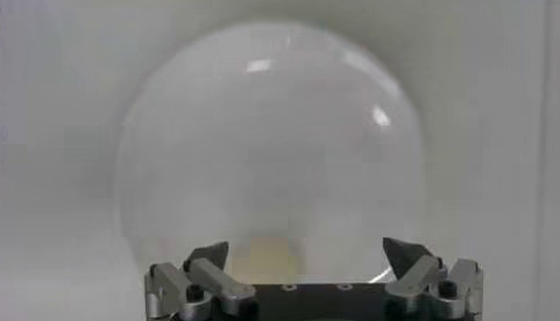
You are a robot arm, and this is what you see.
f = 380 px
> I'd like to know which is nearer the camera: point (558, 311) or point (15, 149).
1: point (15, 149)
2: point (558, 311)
1
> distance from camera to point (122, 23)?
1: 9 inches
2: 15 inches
2
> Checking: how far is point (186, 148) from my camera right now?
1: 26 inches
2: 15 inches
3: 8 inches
2
